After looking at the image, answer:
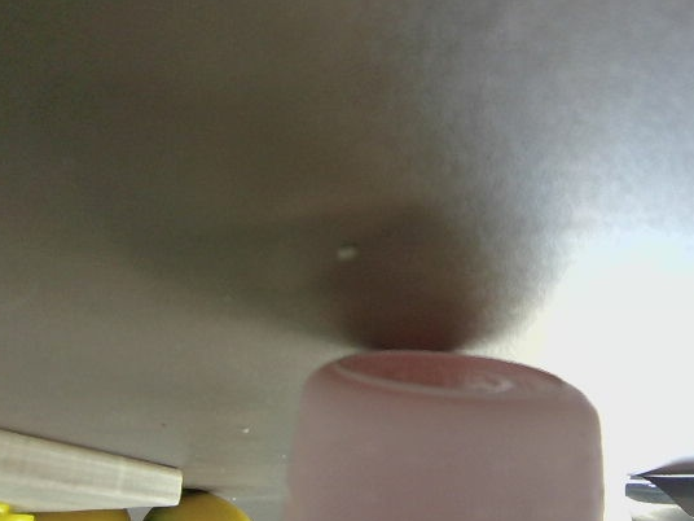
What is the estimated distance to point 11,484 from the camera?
0.709ft

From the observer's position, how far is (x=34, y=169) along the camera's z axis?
0.073 m

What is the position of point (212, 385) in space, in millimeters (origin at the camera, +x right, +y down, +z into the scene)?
(-36, 34, 164)

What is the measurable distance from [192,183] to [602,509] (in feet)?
0.283

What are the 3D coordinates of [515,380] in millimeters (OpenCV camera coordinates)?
(29, 21, 104)

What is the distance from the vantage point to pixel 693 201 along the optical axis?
81 millimetres

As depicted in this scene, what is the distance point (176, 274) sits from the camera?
100mm

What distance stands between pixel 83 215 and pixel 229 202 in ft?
0.068

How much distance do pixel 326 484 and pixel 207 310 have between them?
0.039 meters

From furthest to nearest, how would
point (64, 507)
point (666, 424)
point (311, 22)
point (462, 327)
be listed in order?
point (64, 507) → point (666, 424) → point (462, 327) → point (311, 22)

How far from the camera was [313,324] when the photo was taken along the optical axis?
4.85 inches

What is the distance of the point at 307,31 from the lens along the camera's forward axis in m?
0.054

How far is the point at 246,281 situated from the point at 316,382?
24 mm

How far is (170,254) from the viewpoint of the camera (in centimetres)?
9.4

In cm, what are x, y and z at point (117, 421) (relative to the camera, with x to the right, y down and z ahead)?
(-7.7, 5.4, 20.4)

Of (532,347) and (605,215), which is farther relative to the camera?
(532,347)

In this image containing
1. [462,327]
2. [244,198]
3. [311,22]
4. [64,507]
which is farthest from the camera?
[64,507]

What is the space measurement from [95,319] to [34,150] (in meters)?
0.056

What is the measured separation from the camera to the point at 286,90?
6.1 cm

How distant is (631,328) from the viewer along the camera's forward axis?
12.8 centimetres

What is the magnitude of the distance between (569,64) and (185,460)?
27.0 centimetres

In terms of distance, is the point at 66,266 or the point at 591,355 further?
the point at 591,355

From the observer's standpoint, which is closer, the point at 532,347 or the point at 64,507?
the point at 532,347
